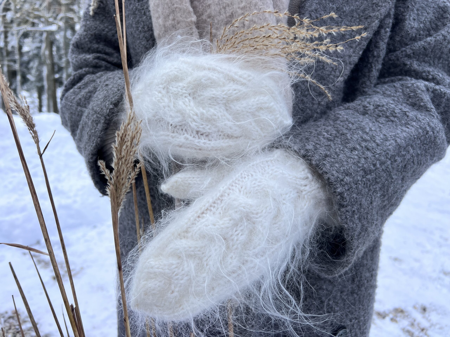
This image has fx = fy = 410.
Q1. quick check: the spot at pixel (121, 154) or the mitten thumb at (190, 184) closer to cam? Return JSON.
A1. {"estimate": "spot at pixel (121, 154)"}

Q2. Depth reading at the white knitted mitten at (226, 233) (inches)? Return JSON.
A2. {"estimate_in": 14.3}

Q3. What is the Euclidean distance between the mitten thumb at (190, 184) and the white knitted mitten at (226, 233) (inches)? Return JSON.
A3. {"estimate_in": 2.4}

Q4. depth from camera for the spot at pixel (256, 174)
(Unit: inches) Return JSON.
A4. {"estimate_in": 15.2}

